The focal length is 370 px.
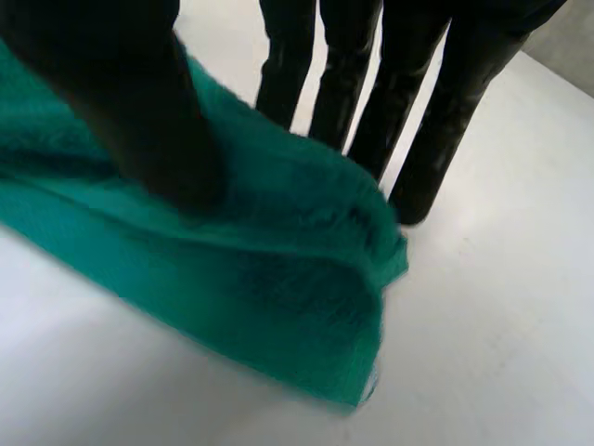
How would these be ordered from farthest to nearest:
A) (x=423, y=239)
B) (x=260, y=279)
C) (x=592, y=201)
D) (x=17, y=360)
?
(x=592, y=201), (x=423, y=239), (x=260, y=279), (x=17, y=360)

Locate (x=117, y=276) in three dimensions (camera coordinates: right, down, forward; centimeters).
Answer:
(-5.7, 1.8, 11.8)

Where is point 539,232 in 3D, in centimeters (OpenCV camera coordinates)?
(15.1, 0.8, 22.3)

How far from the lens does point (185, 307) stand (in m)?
0.119

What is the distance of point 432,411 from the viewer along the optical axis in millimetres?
123

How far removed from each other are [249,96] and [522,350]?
0.191 meters

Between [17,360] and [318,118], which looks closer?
[17,360]

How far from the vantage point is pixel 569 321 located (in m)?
0.177

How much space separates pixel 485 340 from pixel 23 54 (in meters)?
0.173

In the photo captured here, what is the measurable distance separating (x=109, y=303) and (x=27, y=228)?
3.9 cm

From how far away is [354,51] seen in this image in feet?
0.425

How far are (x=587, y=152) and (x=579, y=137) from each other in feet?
0.114

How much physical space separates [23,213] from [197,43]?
0.166 meters

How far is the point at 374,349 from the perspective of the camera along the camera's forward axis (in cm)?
13.0

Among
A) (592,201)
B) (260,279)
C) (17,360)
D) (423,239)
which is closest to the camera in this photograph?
(17,360)

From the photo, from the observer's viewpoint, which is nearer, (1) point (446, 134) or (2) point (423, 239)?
(1) point (446, 134)

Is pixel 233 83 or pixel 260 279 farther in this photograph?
pixel 233 83

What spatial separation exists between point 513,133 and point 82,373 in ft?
1.150

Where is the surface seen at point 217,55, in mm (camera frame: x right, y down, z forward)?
(-50, -107, 237)

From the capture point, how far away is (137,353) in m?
0.107

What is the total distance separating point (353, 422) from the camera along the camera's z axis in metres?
0.113

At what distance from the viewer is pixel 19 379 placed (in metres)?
0.094

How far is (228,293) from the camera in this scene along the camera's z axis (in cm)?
12.7
